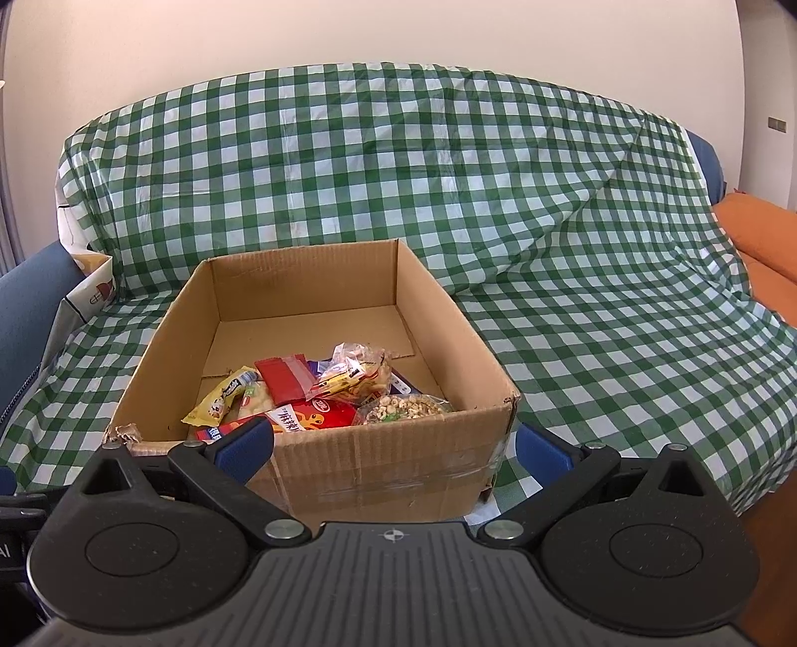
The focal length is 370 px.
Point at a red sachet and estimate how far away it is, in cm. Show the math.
Pixel: (286, 376)
Edges: (267, 387), (308, 366)
Apparent size = √((308 − 267)² + (387 − 366)²) = 46 px
Physical size ≈ 4.6 cm
Distance from the camera = focal length × physical size / apparent size = 370 × 4.6 / 46 = 37.0 cm
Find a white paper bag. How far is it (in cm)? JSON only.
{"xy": [95, 291], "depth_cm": 53.4}
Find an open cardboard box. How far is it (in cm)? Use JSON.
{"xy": [378, 477], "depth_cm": 23.8}
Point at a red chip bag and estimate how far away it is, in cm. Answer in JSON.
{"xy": [314, 415], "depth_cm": 32.3}
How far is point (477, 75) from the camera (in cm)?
67.5
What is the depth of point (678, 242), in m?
0.791
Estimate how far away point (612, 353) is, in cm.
50.2
